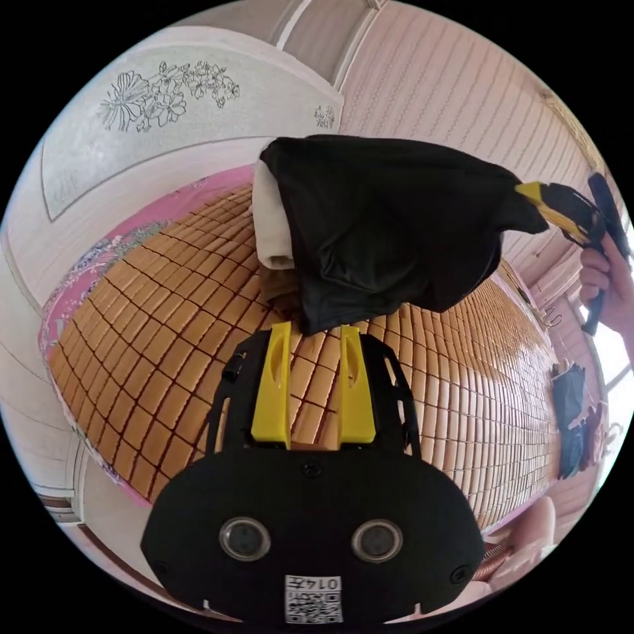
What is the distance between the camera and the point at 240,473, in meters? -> I'd say 0.043 m.
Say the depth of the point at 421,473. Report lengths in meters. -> About 0.042 m from the camera.
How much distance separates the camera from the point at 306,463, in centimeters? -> Around 4.7 cm.
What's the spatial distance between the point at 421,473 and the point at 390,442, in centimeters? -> Looks like 1.7 cm.
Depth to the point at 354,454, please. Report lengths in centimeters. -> Depth: 5.0 cm.
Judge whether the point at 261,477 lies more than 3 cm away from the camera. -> yes
